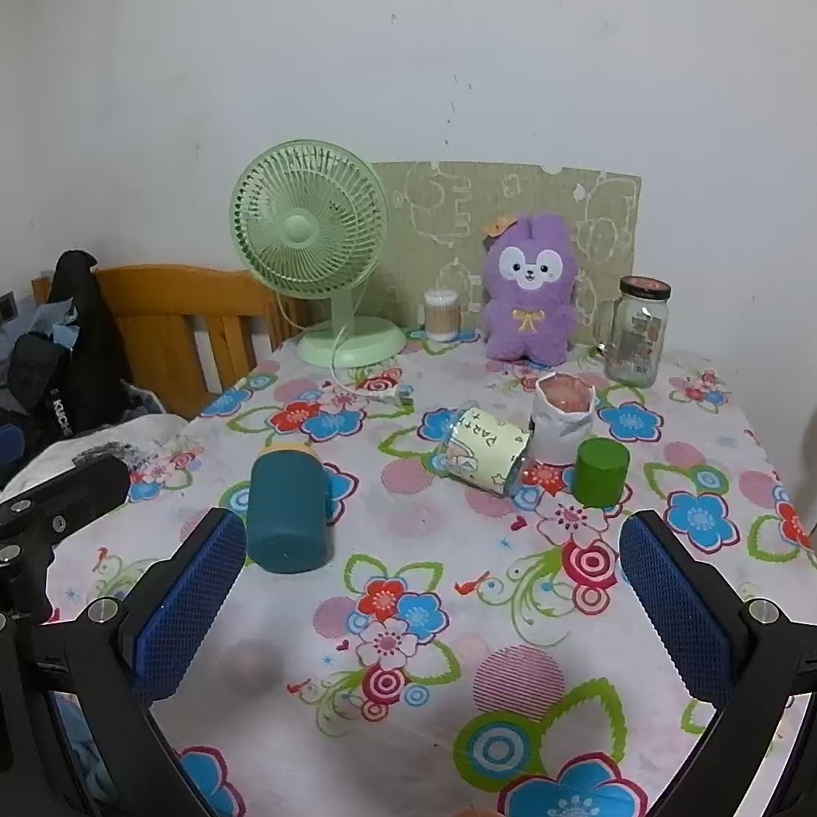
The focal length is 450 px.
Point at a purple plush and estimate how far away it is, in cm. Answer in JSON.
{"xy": [531, 268], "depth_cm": 61.4}
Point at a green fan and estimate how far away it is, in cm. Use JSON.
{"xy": [307, 218], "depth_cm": 51.1}
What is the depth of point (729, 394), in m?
0.56
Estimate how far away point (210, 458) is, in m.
0.45
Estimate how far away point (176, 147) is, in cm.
71.0
